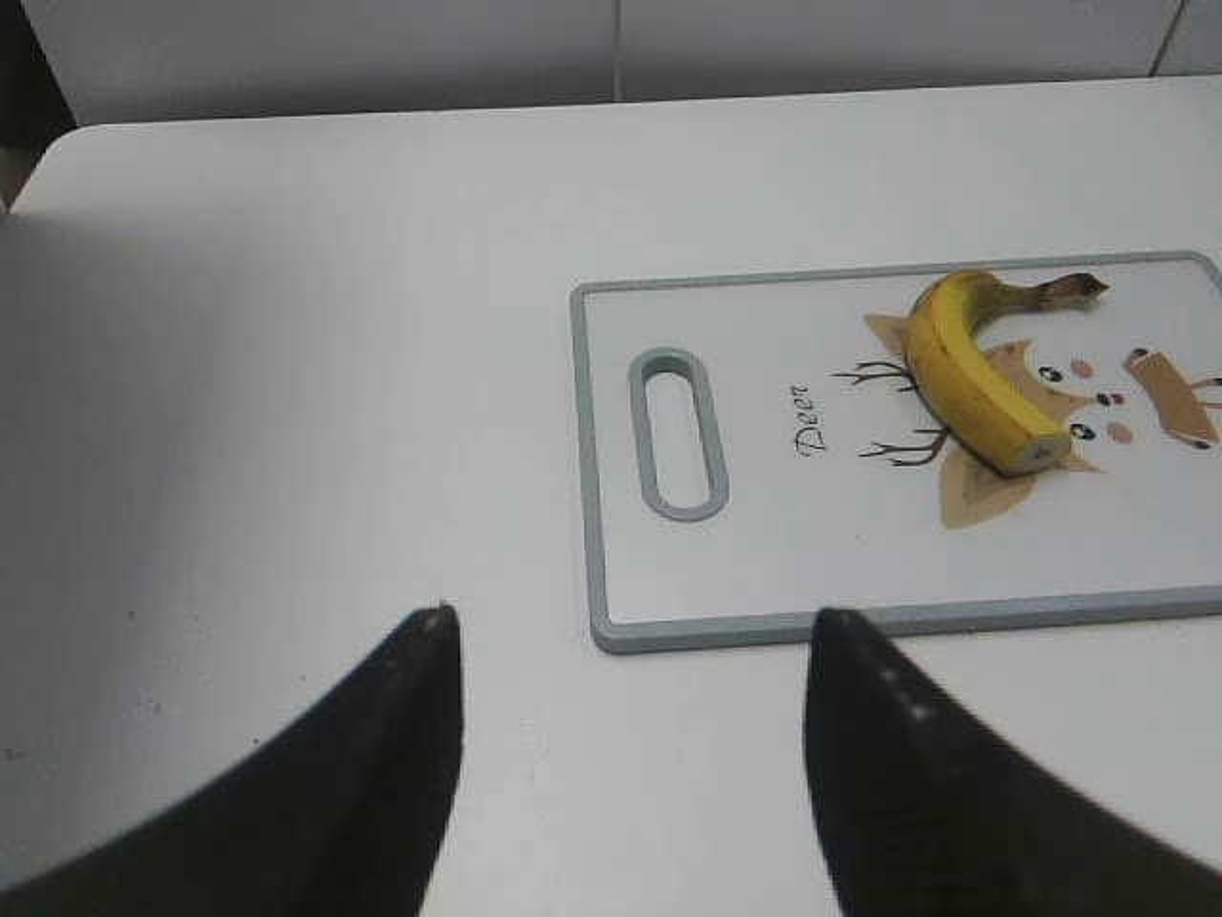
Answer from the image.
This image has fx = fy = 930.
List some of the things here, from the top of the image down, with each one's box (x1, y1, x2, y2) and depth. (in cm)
white cutting board: [573, 252, 1222, 651]; 43.5 cm
yellow banana: [903, 271, 1107, 476]; 45.2 cm

